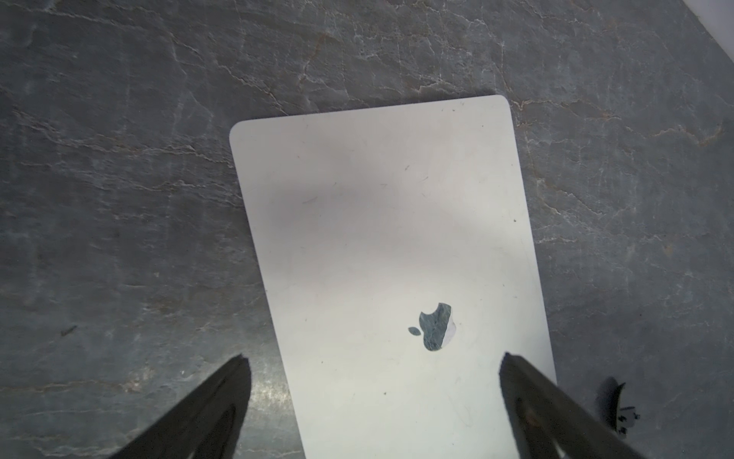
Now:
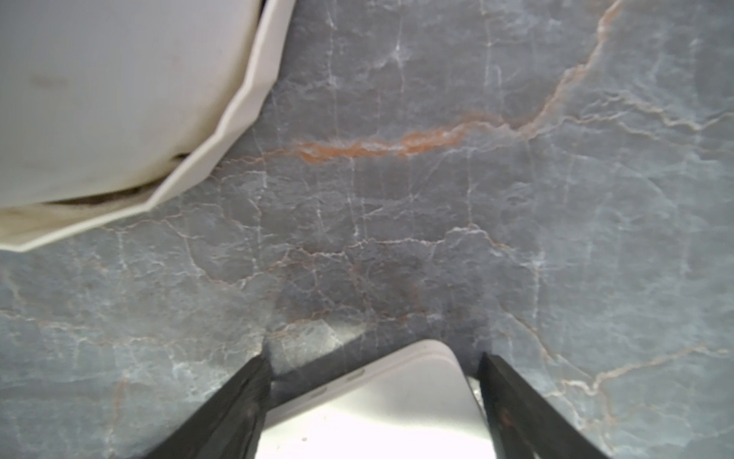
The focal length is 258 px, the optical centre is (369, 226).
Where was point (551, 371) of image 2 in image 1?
[507, 94]
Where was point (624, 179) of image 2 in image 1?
[525, 25]
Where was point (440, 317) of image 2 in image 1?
[471, 54]
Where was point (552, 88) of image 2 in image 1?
out of view
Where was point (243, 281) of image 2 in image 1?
[397, 6]
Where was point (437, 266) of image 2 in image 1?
[471, 32]
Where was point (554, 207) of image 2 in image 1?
[506, 25]
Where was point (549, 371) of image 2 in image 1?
[507, 94]
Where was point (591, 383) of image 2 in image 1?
[520, 105]
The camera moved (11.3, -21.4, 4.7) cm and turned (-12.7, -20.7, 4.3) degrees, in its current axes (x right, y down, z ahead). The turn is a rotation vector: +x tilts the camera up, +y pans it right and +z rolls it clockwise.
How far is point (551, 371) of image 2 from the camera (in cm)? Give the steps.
Same point in image 1: (507, 94)
Lens distortion: small, but non-square pixels can throw off triangulation
Depth ≈ 9.7 cm
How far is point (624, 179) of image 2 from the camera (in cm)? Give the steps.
Same point in image 1: (525, 25)
Lens distortion: small, but non-square pixels can throw off triangulation
Depth ≈ 8.4 cm
